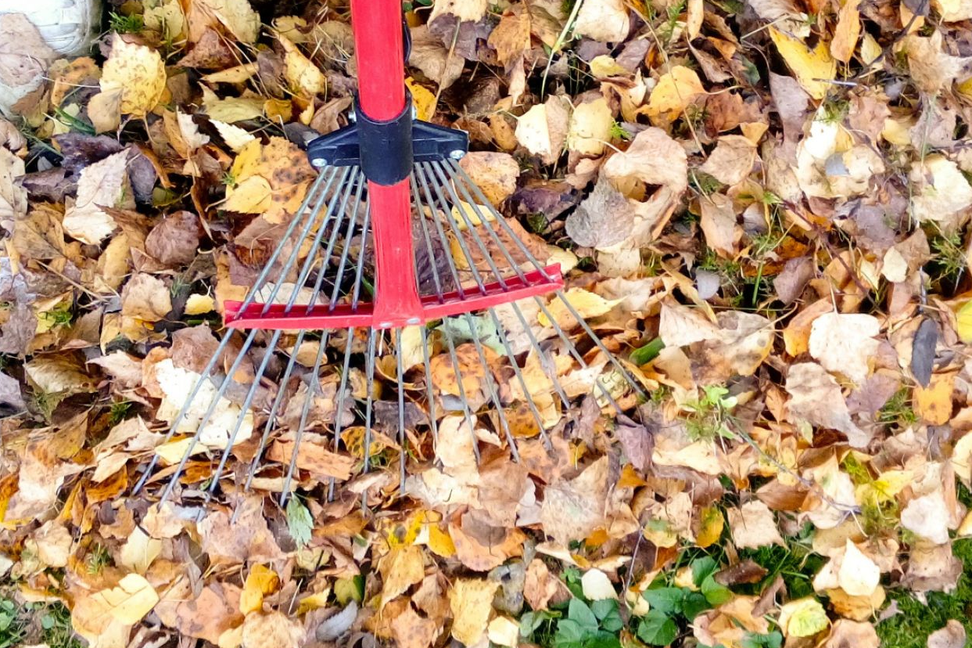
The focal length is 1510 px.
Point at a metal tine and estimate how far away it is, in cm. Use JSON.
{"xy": [299, 339], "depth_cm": 108.1}
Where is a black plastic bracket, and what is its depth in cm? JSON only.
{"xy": [387, 146], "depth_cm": 96.3}
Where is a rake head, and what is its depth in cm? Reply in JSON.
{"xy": [370, 343], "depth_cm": 105.5}
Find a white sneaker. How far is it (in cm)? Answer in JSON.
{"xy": [25, 10], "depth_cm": 115.6}
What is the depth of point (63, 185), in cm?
111.4
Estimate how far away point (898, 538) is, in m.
1.159
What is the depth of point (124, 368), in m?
1.081
